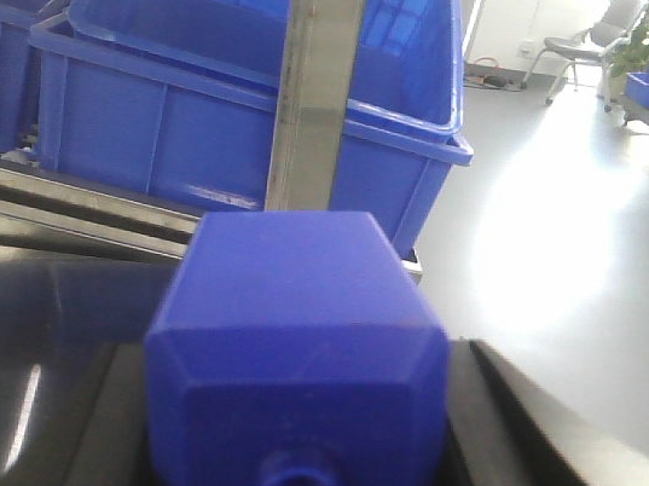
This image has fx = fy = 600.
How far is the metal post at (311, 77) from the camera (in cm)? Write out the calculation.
True span: about 6.2 cm
Endpoints: (281, 73), (349, 83)
Span in the image = sqrt((349 - 281)^2 + (83 - 73)^2) = 69 px
Distance = focal length * true span / span in the image = 600 * 6.2 / 69 = 53.9 cm
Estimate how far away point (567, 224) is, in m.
2.821
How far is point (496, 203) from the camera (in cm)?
293.2
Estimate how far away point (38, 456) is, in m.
0.078
